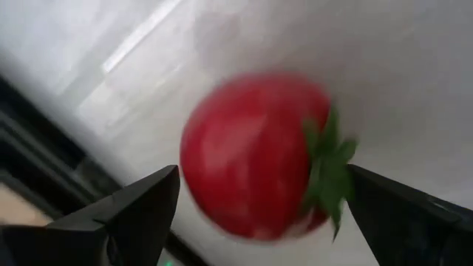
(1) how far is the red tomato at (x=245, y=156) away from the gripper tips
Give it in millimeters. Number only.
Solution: 30
